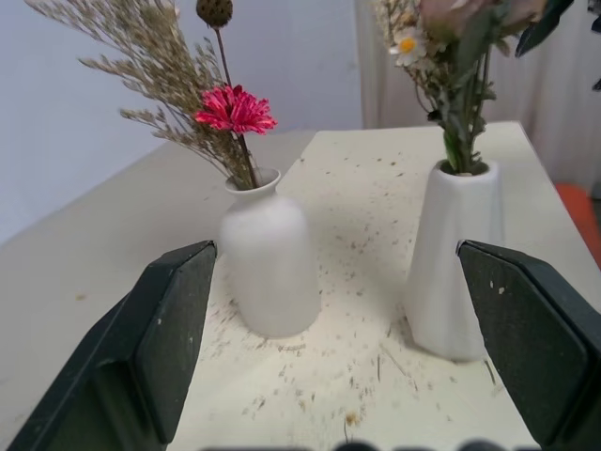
As for the point at 253,194 and the point at 479,292, the farther away is the point at 253,194.
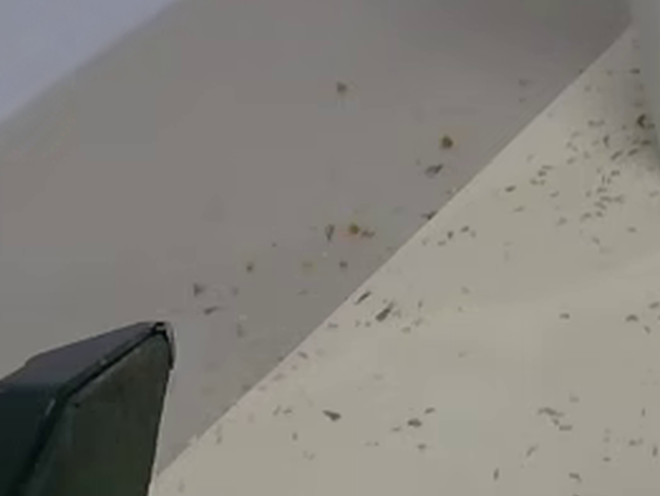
As for the point at 290,424 and the point at 419,174, the farther away is the point at 419,174.
